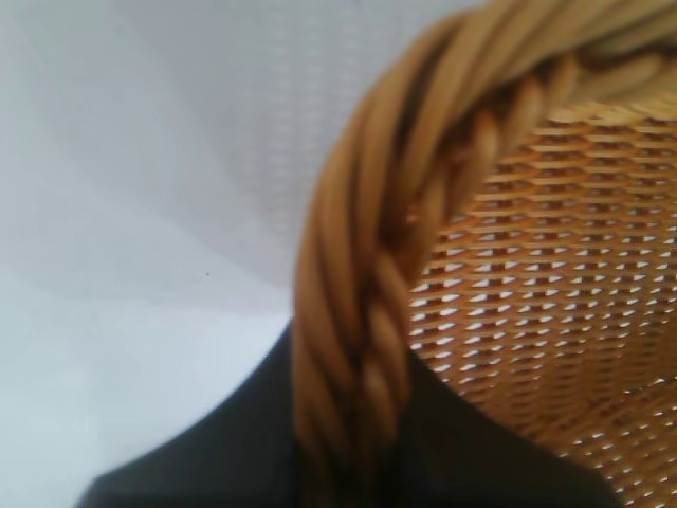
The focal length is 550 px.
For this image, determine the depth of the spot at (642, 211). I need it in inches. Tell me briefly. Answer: Close to 6.9 inches.
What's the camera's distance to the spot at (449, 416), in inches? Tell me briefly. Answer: Depth: 3.0 inches.
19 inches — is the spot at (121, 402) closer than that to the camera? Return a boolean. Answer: true
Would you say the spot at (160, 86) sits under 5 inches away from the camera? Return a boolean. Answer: false
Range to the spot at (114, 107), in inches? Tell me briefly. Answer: 6.7 inches, roughly.
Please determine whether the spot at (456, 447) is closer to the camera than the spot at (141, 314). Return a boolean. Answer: true
